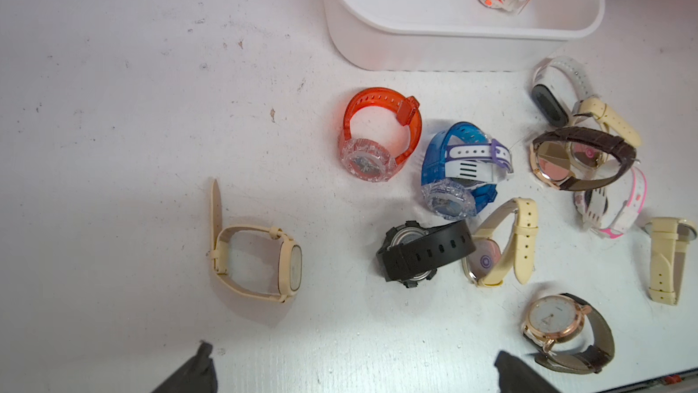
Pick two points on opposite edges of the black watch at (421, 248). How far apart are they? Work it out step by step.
Physical size: about 5.9 cm
Opposite edges: (383, 266), (467, 228)
Apparent size = sqrt((467 - 383)^2 + (266 - 228)^2) = 92 px
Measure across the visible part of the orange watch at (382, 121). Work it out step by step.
Physical size: about 7.7 cm
Opposite edges: (370, 181), (390, 89)
Apparent size = sqrt((390 - 370)^2 + (181 - 89)^2) = 94 px
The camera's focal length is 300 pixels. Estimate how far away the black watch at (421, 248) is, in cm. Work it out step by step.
Depth = focal length * physical size / apparent size = 300 * 5.9 / 92 = 19.2 cm
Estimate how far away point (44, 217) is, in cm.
19.1
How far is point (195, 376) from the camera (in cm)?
8.6
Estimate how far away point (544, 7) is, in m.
0.30
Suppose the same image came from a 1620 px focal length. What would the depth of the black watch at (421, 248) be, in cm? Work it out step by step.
Depth = focal length * physical size / apparent size = 1620 * 5.9 / 92 = 103.9 cm
